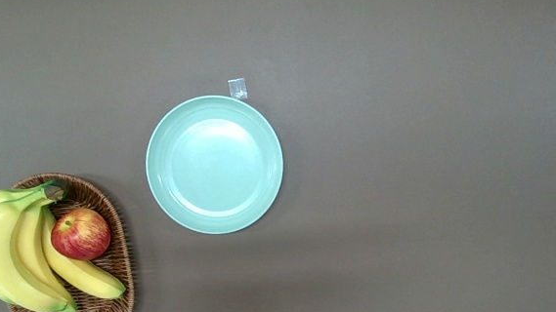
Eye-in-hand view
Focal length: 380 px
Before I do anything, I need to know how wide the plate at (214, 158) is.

Around 19.5 centimeters

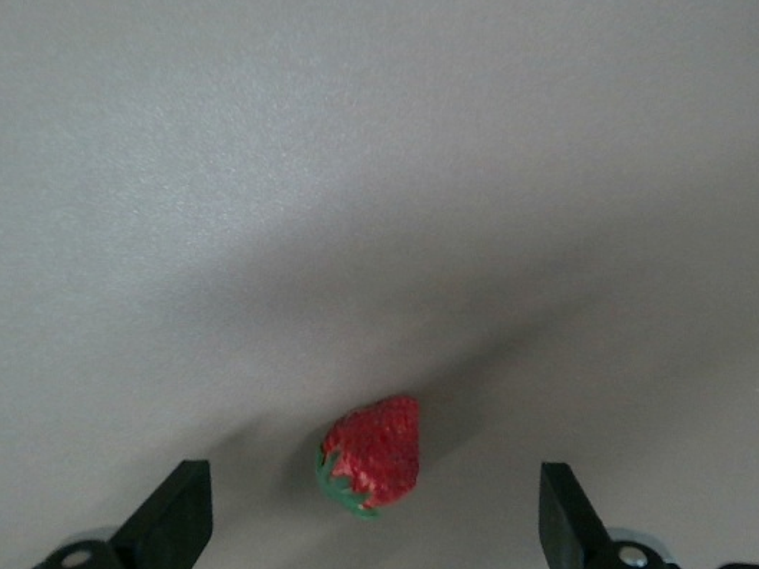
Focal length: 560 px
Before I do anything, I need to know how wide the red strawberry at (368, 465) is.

Around 3.2 centimeters

